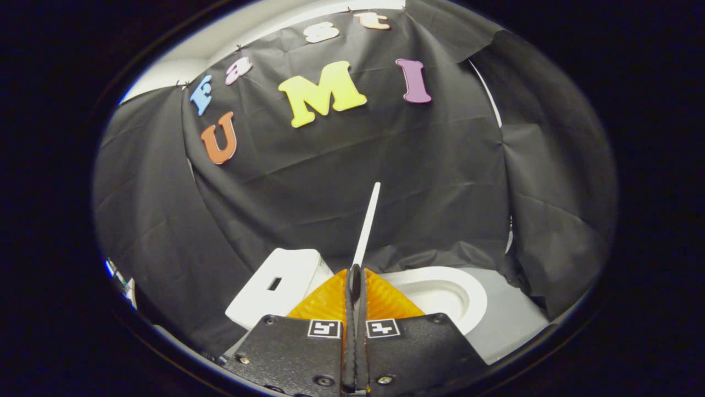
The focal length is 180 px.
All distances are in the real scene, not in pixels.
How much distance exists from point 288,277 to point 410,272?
391 millimetres

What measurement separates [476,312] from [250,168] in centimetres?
131.8

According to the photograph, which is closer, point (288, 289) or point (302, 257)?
point (288, 289)

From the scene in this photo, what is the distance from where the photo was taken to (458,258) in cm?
103.3

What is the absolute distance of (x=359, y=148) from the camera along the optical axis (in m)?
0.876

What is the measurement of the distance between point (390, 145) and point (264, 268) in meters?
0.838

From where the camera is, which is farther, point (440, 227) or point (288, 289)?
point (440, 227)

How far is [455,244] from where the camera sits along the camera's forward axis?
1050mm

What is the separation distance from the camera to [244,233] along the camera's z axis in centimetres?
112.2

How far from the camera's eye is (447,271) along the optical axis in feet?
1.598

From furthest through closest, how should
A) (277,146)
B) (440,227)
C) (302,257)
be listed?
1. (440,227)
2. (277,146)
3. (302,257)

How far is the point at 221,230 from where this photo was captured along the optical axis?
989 mm

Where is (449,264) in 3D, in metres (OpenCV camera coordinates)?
(0.637, 0.503, 1.034)

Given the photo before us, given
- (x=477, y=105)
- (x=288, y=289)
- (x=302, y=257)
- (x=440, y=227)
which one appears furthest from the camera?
(x=440, y=227)

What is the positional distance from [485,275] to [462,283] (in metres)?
0.622

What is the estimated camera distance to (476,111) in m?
0.642

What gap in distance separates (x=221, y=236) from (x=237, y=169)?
1.873ft

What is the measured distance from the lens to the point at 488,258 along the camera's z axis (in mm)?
894

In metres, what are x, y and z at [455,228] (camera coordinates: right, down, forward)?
(0.626, 0.203, 1.004)

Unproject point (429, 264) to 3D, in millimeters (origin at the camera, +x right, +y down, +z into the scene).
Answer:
(507, 510, 1097)

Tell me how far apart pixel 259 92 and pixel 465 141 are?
1.214 metres

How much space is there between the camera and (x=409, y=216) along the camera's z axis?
3.431 feet

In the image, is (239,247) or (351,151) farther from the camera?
(239,247)
